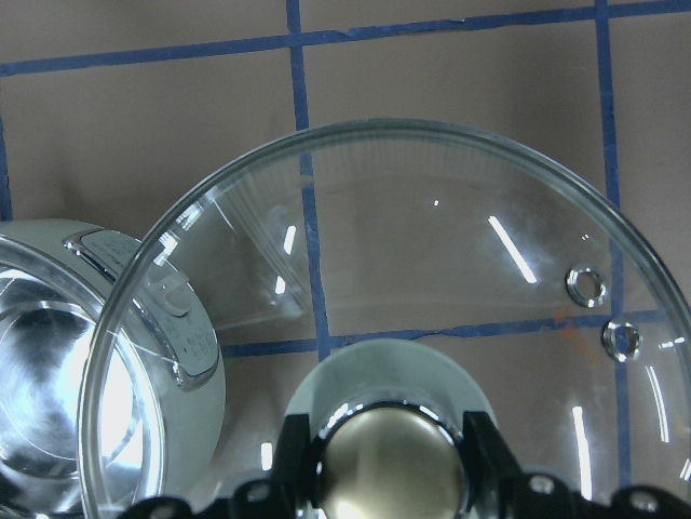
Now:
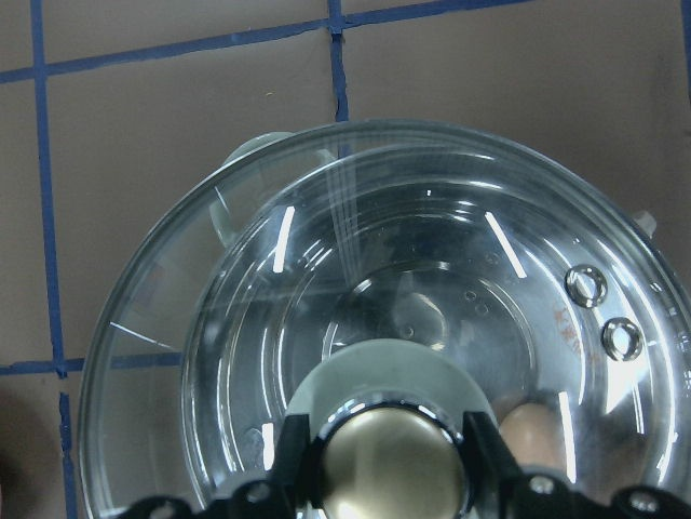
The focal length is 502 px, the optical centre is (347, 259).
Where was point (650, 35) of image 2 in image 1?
[265, 98]
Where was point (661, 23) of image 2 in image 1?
[274, 87]
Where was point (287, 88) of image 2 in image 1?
out of view
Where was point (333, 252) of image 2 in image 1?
out of view
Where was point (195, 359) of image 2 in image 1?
out of view
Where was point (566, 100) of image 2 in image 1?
[195, 153]
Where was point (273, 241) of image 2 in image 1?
out of view
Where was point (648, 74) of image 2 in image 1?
[263, 132]
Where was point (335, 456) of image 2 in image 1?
moved
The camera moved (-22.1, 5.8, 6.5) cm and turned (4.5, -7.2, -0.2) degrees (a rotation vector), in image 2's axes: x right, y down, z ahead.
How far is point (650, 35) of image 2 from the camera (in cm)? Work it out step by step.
In image 1: (265, 98)
Lens distortion: small
With the camera's turn undone = (265, 98) rotated by (-4.5, 7.2, 0.2) degrees = (330, 142)
Parallax in x = 330 - 650 = -320 px
Pixels from centre = 330 - 347 = -17 px
Depth = (focal length * move right - pixels from centre * move ahead) / parallax = (502 * (-22.1) - (-17) * 6.5) / (-320) = (-11094.2 - (-110.5)) / (-320) = -10983.7 / (-320) = 34.3 cm
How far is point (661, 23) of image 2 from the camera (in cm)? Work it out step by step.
In image 1: (274, 87)
Lens distortion: small
With the camera's turn undone = (274, 87) rotated by (-4.5, 7.2, 0.2) degrees = (339, 131)
Parallax in x = 339 - 661 = -322 px
Pixels from centre = 339 - 347 = -8 px
Depth = (focal length * move right - pixels from centre * move ahead) / parallax = (502 * (-22.1) - (-8) * 6.5) / (-322) = (-11094.2 - (-52)) / (-322) = -11042.2 / (-322) = 34.3 cm
